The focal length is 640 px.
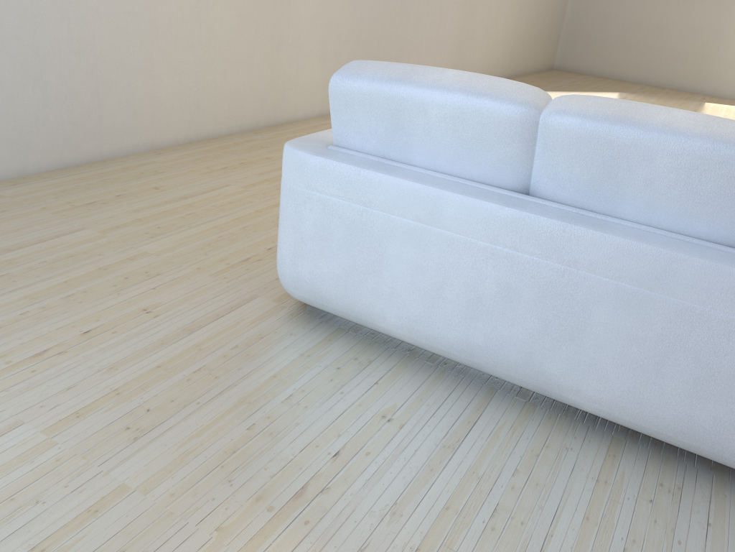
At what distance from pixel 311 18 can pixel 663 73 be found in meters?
7.97

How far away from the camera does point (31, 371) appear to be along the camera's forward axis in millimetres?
1723

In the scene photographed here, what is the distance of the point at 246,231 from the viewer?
9.18 ft

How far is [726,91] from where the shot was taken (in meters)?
10.2

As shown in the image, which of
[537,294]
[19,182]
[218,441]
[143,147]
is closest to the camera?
[218,441]

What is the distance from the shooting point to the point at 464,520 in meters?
1.42

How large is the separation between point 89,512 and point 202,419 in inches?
14.4

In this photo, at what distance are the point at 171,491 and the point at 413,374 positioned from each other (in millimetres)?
793

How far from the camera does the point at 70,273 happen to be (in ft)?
7.42

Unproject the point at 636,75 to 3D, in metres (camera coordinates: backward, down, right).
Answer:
(-10.72, -3.37, 4.53)

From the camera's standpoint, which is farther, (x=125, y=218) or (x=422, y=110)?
(x=125, y=218)

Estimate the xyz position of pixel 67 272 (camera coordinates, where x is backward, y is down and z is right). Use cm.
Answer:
(-227, -1, -107)

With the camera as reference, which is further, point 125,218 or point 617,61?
point 617,61

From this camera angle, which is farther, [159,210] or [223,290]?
[159,210]

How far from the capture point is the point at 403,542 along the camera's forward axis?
52.8 inches

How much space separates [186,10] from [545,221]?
2.92 metres

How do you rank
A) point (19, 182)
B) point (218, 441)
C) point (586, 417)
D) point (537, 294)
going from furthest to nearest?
point (19, 182), point (586, 417), point (537, 294), point (218, 441)

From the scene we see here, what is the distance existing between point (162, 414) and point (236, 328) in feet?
1.56

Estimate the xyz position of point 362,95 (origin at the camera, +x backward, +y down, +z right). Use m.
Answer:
(-1.84, -0.52, -0.01)

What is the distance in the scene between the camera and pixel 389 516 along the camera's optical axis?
1.40 m

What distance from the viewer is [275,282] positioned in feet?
7.81

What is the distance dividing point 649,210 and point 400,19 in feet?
16.0

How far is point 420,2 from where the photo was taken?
6188 mm
